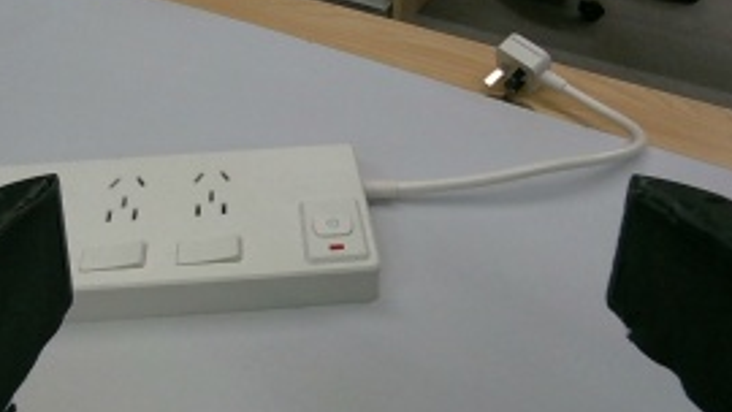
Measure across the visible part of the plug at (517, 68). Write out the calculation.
Physical size ≈ 3.4 cm
Endpoints: (498, 58), (541, 80)
Size in the image = √((541 - 498)² + (80 - 58)²) = 48 px
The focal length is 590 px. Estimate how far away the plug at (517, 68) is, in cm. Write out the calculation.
Depth = focal length × physical size / size in the image = 590 × 3.4 / 48 = 41.8 cm
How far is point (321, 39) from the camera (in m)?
0.488
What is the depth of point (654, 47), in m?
1.531
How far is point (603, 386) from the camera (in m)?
0.239
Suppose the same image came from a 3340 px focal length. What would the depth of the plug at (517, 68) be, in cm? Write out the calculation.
Depth = focal length × physical size / size in the image = 3340 × 3.4 / 48 = 236.6 cm
